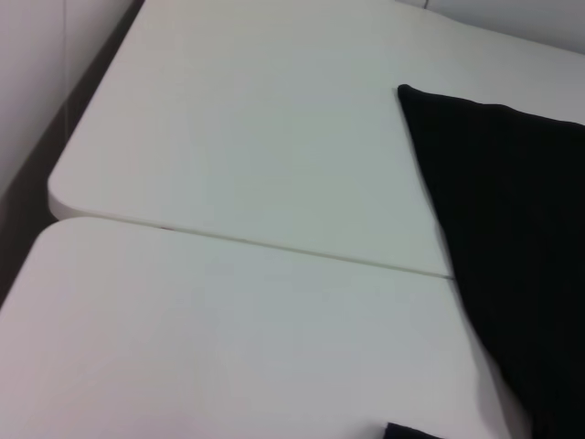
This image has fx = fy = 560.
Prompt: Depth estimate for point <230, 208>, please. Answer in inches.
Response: 15.1 inches

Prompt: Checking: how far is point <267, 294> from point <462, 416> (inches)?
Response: 5.0 inches

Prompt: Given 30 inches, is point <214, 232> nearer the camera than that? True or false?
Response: true

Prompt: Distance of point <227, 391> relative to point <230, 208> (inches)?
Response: 5.4 inches

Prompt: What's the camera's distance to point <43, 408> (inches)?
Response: 10.0 inches

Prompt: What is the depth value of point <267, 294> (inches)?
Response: 13.2 inches

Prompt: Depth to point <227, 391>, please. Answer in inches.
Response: 11.1 inches

